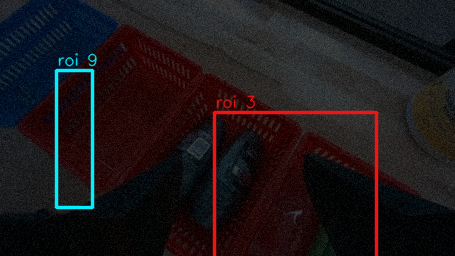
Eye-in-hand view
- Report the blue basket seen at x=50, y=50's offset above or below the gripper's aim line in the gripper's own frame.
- Up by 0.045 metres
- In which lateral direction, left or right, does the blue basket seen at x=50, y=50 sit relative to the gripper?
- Left
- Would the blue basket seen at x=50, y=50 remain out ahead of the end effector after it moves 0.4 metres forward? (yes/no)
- No
